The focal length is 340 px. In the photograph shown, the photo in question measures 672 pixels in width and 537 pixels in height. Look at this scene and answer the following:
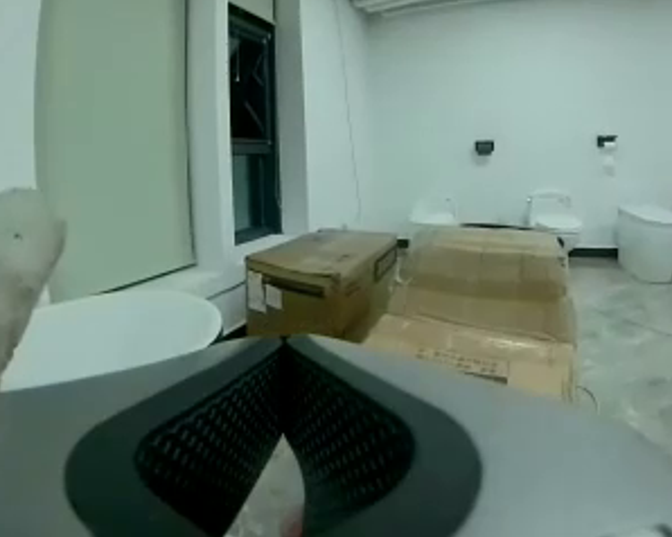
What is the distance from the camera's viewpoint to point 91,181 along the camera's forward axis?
1063 mm

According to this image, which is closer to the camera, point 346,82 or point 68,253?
point 68,253

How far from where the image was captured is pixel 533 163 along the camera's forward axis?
2.705 metres

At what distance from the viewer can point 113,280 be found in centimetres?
123.9

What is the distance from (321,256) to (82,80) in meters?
1.200

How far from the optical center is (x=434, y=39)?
2653 mm

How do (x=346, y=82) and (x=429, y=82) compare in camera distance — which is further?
(x=429, y=82)

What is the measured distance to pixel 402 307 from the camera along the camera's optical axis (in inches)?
44.11

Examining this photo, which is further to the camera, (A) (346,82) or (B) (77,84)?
(A) (346,82)

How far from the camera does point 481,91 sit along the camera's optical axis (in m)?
2.667

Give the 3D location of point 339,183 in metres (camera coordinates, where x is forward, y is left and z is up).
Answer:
(2.540, -0.033, 0.632)

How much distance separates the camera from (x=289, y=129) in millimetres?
2093

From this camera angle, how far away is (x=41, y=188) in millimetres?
897

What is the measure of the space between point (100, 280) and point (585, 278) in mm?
3031

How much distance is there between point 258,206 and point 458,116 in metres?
1.965

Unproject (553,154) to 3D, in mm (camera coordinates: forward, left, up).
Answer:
(2612, -1885, 866)

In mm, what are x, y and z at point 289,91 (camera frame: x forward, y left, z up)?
(2011, 287, 1146)

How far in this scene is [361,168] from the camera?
288.7cm

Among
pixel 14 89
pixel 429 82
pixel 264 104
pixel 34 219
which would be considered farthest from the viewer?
pixel 429 82

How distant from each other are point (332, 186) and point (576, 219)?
1.890 metres

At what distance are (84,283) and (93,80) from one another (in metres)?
0.789

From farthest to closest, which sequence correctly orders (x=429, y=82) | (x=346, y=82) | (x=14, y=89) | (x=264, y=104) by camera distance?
1. (x=429, y=82)
2. (x=346, y=82)
3. (x=264, y=104)
4. (x=14, y=89)

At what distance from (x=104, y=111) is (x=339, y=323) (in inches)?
47.56
